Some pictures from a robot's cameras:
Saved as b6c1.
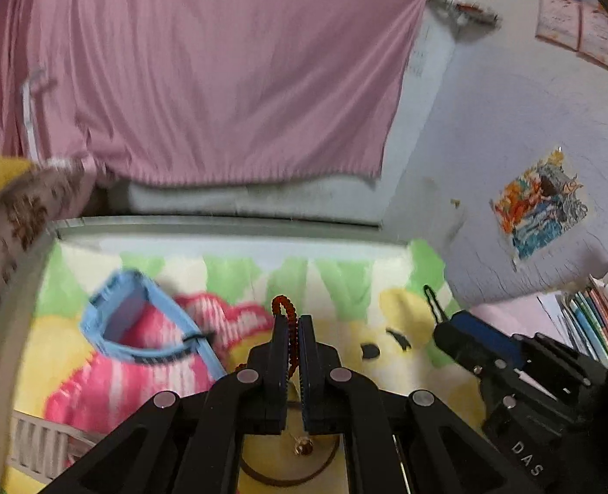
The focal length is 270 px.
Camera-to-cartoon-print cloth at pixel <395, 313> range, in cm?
Around 21.5 centimeters.
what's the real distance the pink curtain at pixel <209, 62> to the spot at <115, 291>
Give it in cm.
~93.1 centimeters
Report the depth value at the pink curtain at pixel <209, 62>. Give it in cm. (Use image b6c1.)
72.6 centimeters or so.
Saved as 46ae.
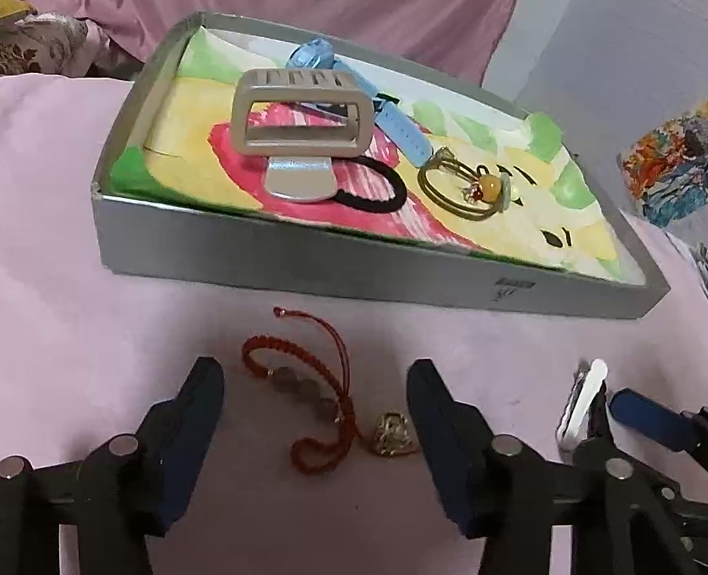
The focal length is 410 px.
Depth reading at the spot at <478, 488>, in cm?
Estimated at 7.2 centimeters.
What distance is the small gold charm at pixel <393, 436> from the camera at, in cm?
Estimated at 13.0 centimeters.
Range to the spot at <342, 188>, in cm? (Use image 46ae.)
Around 20.3 centimeters.
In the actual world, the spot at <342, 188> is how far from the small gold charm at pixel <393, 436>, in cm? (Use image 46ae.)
Estimated: 12.6 centimeters.
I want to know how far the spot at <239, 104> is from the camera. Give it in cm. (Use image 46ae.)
About 14.5 centimeters.
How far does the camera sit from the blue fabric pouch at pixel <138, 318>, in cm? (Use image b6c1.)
Roughly 14.7 centimeters.
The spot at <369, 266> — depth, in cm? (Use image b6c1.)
That's 25.2 centimeters.
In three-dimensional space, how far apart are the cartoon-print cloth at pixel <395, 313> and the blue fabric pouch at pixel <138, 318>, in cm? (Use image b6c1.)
Roughly 20.0 centimeters.
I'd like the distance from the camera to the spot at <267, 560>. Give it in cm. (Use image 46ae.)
9.3 centimeters.
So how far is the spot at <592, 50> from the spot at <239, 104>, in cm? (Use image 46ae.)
Roughly 133.6 centimeters in a straight line.
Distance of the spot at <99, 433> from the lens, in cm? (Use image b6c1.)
The spot at <99, 433> sits about 8.7 centimeters away.
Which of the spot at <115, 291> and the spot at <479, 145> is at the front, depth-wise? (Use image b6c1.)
The closer one is the spot at <115, 291>.
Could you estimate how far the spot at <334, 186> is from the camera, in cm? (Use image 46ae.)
It's 17.7 centimeters away.
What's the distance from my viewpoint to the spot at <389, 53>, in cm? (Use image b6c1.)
79.8 centimeters from the camera.
